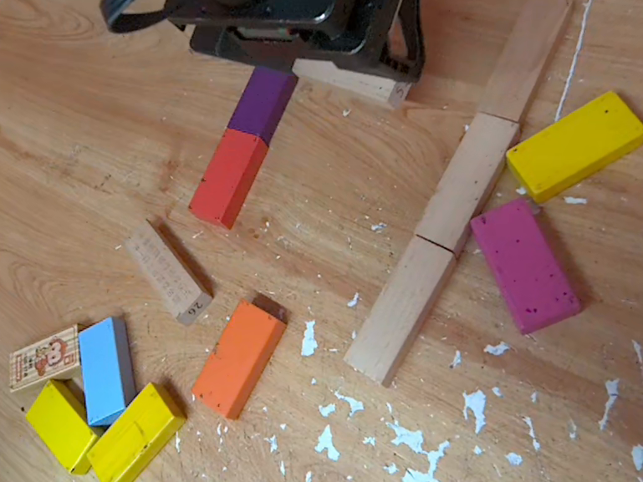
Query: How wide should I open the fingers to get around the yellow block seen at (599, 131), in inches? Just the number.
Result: 1.2
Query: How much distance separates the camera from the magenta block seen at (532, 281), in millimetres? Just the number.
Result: 278
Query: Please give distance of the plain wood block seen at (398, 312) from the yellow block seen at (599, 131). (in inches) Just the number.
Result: 5.3
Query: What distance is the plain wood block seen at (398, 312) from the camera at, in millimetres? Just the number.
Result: 299
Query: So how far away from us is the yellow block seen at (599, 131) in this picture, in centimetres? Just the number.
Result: 28.9
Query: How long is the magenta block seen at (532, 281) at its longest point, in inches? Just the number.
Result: 2.4
